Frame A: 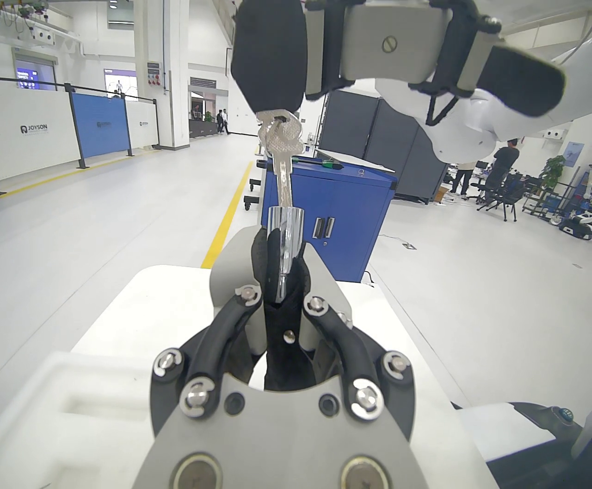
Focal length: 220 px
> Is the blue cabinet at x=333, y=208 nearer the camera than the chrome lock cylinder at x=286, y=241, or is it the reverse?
chrome lock cylinder
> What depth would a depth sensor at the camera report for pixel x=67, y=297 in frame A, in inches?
45.2
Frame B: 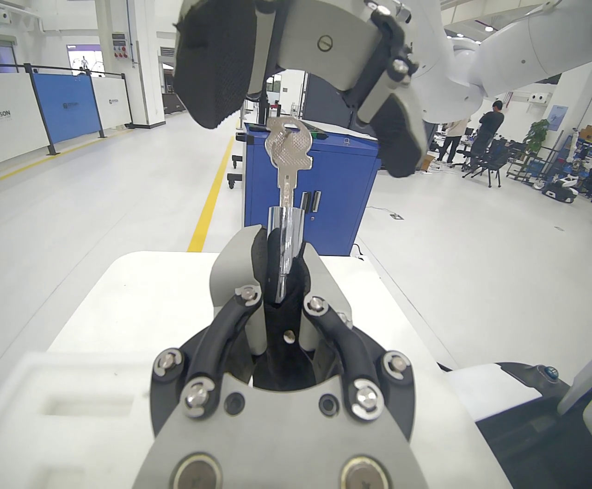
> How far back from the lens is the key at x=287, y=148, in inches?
4.8
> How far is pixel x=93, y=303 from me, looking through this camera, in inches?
14.7
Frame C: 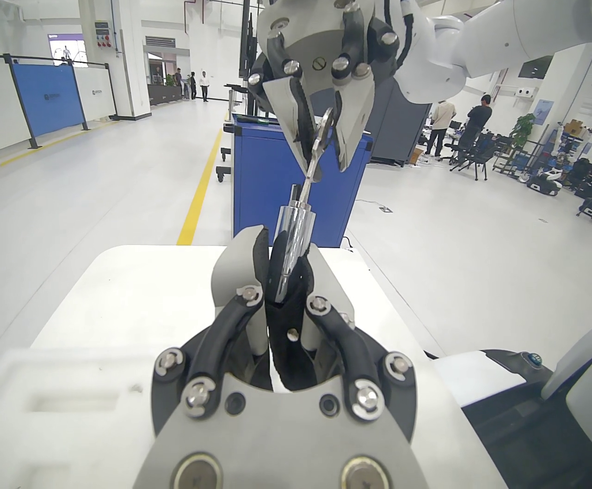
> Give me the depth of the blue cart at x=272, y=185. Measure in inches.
40.4
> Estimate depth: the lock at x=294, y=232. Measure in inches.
4.5
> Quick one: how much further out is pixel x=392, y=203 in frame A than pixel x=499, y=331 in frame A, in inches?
106.4
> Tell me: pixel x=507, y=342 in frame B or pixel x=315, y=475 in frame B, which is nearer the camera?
pixel x=315, y=475 in frame B
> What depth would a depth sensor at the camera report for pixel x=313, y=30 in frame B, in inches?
4.4
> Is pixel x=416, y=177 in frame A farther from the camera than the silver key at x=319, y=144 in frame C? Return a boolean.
True
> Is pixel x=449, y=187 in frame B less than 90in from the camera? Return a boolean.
False
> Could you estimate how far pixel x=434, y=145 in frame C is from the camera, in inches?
217.9
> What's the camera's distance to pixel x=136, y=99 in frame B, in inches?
181.8
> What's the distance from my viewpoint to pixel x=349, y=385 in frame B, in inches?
2.4
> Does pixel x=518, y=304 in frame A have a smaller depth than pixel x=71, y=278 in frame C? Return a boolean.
False
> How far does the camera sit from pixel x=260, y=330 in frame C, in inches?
3.6
